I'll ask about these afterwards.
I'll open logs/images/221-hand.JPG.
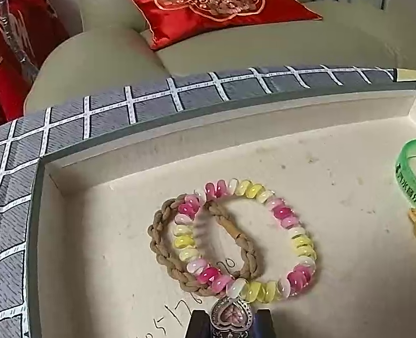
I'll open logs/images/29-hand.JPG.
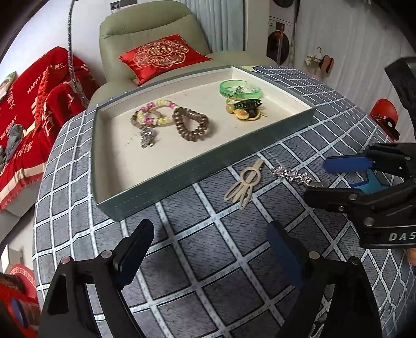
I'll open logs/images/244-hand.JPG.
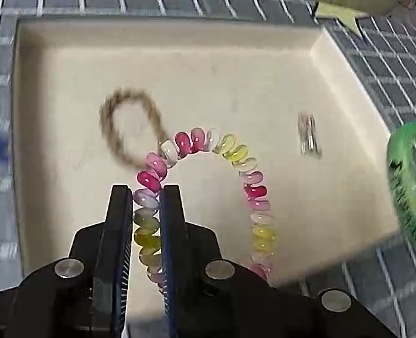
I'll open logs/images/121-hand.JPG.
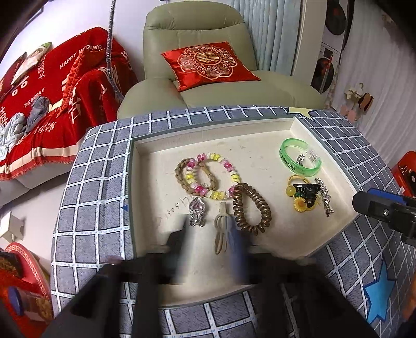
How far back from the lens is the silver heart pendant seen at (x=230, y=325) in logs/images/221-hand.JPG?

The distance between the lens and the silver heart pendant seen at (x=230, y=325) in logs/images/221-hand.JPG is 112 mm.

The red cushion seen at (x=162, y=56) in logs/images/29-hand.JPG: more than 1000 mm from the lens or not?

no

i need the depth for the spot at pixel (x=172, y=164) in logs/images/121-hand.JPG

From the lens, the spot at pixel (x=172, y=164) in logs/images/121-hand.JPG is about 220 mm away.

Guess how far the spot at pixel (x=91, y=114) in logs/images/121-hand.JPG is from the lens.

The estimated depth of the spot at pixel (x=91, y=114) in logs/images/121-hand.JPG from the camera is 533 mm.

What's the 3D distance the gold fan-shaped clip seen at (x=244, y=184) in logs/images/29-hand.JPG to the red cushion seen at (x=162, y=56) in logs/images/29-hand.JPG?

The direct distance between the gold fan-shaped clip seen at (x=244, y=184) in logs/images/29-hand.JPG and the red cushion seen at (x=162, y=56) in logs/images/29-hand.JPG works out to 861 mm.

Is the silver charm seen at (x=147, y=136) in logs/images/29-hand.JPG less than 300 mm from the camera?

yes

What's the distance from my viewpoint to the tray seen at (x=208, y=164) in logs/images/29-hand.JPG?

The distance from the camera to the tray seen at (x=208, y=164) in logs/images/29-hand.JPG is 142 mm.

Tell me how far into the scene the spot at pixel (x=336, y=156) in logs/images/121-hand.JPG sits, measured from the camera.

Seen from the camera, the spot at pixel (x=336, y=156) in logs/images/121-hand.JPG lies at a depth of 198 mm.

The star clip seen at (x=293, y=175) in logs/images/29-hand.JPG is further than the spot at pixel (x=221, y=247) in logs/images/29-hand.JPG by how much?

How much farther the star clip seen at (x=293, y=175) in logs/images/29-hand.JPG is than the spot at pixel (x=221, y=247) in logs/images/29-hand.JPG from the camera: 35 mm.

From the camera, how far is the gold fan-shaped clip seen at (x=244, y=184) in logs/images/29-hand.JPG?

Along the camera's viewing axis, the gold fan-shaped clip seen at (x=244, y=184) in logs/images/29-hand.JPG is 147 mm out.

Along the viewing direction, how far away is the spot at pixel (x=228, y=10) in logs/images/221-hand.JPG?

The spot at pixel (x=228, y=10) in logs/images/221-hand.JPG has a depth from the camera of 667 mm.

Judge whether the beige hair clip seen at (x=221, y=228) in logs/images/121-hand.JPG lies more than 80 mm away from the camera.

yes

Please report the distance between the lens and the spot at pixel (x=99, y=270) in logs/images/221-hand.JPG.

The camera sees the spot at pixel (x=99, y=270) in logs/images/221-hand.JPG at a depth of 145 mm.

